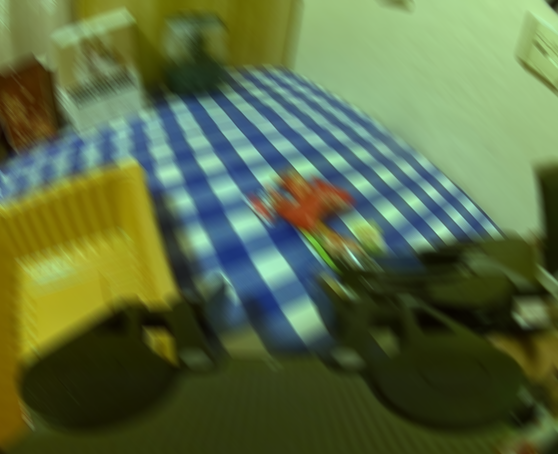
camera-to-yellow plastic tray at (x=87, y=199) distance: 20.7 cm
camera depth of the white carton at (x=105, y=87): 31.8 cm
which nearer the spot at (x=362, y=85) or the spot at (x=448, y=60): the spot at (x=448, y=60)
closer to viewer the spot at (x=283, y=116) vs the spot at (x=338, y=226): the spot at (x=338, y=226)
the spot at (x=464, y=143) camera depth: 32.9 cm
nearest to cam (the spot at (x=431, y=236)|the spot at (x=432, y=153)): the spot at (x=431, y=236)
